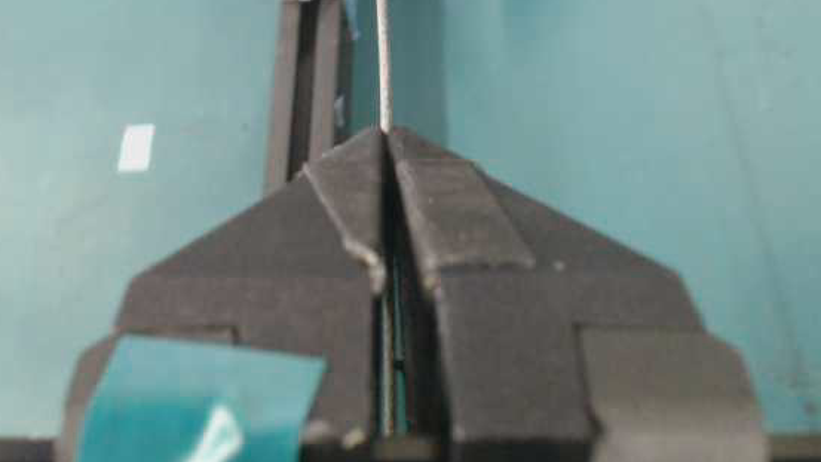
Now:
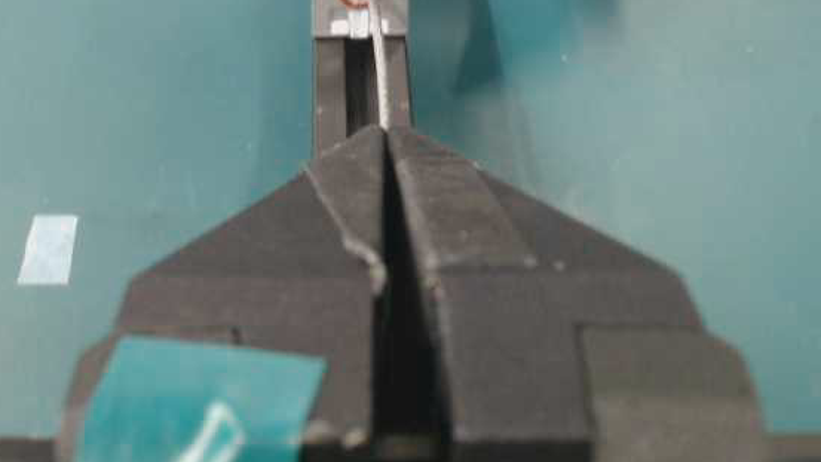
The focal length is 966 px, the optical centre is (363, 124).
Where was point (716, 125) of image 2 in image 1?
[596, 32]
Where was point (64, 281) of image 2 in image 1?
[146, 168]
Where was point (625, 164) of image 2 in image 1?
[522, 66]
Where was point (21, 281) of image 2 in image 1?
[118, 167]
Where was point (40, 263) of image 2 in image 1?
[130, 156]
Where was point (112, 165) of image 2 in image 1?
[174, 89]
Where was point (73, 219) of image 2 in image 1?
[150, 126]
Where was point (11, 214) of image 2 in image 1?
[112, 126]
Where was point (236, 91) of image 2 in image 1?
[256, 32]
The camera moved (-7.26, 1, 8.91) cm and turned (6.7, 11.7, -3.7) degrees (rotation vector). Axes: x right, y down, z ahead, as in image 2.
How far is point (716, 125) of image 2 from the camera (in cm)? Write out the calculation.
Match in image 1: (596, 32)
Lens distortion: small
Without the rotation = (596, 32) rotated by (-6.7, -11.7, 3.7) degrees = (395, 155)
Shift in x = 395 − 716 = -321 px
Pixels from centre = 395 − 363 = 32 px
Depth = (focal length × move right − pixels from centre × move ahead) ÷ shift = (966 × (-7.26) − 32 × 8.91) ÷ (-321) = (-7013.16 − 285.12) ÷ (-321) = -7298.28 ÷ (-321) = 22.7 cm
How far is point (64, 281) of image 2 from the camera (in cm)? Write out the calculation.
Match in image 1: (146, 168)
Lens distortion: small
Without the rotation = (146, 168) rotated by (-6.7, -11.7, 3.7) degrees = (-85, 268)
Shift in x = -85 − 64 = -149 px
Pixels from centre = -85 − 363 = -448 px
Depth = (focal length × move right − pixels from centre × move ahead) ÷ shift = (966 × (-7.26) − (-448) × 8.91) ÷ (-149) = (-7013.16 − (-3991.68)) ÷ (-149) = -3021.48 ÷ (-149) = 20.3 cm
